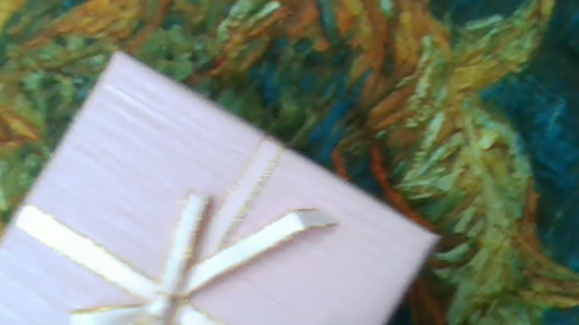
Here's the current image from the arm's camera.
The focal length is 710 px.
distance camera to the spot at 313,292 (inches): 11.7
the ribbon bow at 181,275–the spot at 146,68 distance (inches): 3.4
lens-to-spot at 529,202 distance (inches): 14.9
